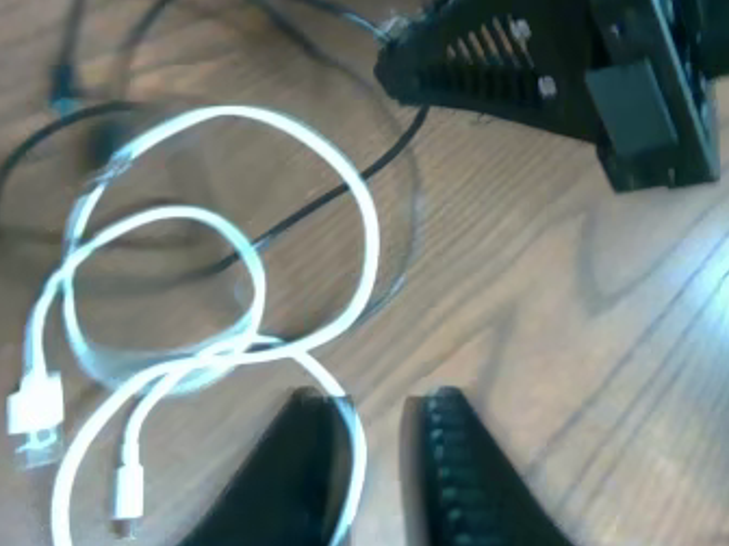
Tell me how far the end effector's fingertips are from the plug at column 37, row 401. [metres] Just the number. 0.201
